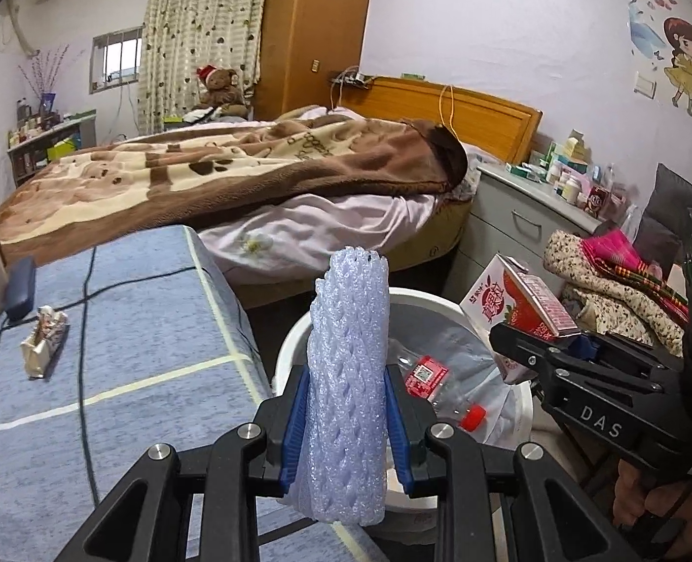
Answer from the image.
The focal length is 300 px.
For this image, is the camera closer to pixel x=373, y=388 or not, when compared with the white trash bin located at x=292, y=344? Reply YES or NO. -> YES
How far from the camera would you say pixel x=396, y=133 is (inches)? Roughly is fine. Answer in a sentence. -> Pixel x=396, y=133 lies at roughly 35 in from the camera.
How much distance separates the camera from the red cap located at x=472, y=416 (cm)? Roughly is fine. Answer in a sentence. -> Measured from the camera, the red cap located at x=472, y=416 is 27 cm away.
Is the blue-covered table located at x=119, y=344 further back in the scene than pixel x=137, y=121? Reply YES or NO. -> NO
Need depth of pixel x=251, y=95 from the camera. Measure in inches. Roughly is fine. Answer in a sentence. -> Along the camera's viewing axis, pixel x=251, y=95 is 85 in out.
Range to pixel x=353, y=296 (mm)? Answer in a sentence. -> In this image, the depth of pixel x=353, y=296 is roughly 144 mm.
